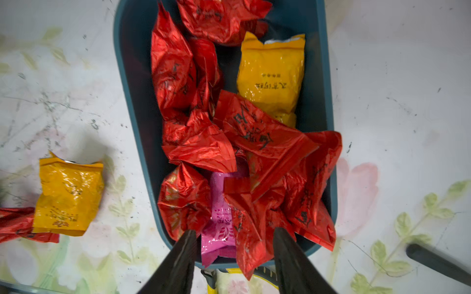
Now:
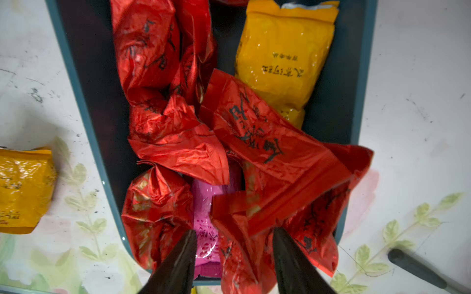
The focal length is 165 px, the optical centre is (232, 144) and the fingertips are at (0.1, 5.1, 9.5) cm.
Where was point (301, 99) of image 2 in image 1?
[289, 104]
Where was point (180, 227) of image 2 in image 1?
[201, 211]
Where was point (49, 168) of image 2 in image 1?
[100, 178]
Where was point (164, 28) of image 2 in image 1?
[186, 67]
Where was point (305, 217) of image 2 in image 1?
[301, 197]
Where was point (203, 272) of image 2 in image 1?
[222, 254]
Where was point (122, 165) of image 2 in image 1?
[157, 169]
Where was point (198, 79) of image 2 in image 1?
[210, 99]
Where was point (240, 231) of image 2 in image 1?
[246, 203]
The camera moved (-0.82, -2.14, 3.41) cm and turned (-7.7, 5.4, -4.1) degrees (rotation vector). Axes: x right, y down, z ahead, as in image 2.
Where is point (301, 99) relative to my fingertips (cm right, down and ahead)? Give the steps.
Same point in image 1: (289, 104)
Lens distortion: small
Without the rotation = (289, 104) rotated by (7.7, -5.4, 4.1) degrees = (278, 85)
Disparity in x = 278 − 301 = -23 px
Pixels from centre = 278 − 232 = 46 px
Depth = (focal length × move right − pixels from centre × move ahead) / disparity = (165 × (-0.82) − 46 × 3.41) / (-23) = (-135.3 − 156.86) / (-23) = -292.16 / (-23) = 12.7 cm
Right of the camera ≈ 5.3 cm
Down from the camera ≈ -3.2 cm
Offset = (right, down, depth) − fingertips = (5.3, -3.2, 12.7) − (0.1, 5.1, 9.5) = (5.2, -8.3, 3.2) cm
Between the fingers? no
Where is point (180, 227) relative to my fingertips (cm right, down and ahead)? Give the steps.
Same point in image 1: (201, 211)
Lens distortion: small
Without the rotation = (201, 211) rotated by (7.7, -5.4, 4.1) degrees = (182, 185)
Disparity in y = 185 − 227 = -42 px
Pixels from centre = 185 − 144 = 41 px
Depth = (focal length × move down − pixels from centre × move ahead) / disparity = (165 × (-2.14) − 41 × 3.41) / (-42) = (-353.1 − 139.81) / (-42) = -492.91 / (-42) = 11.7 cm
Right of the camera ≈ -3.7 cm
Down from the camera ≈ 5.5 cm
Offset = (right, down, depth) − fingertips = (-3.7, 5.5, 11.7) − (0.1, 5.1, 9.5) = (-3.8, 0.4, 2.2) cm
Between the fingers? no
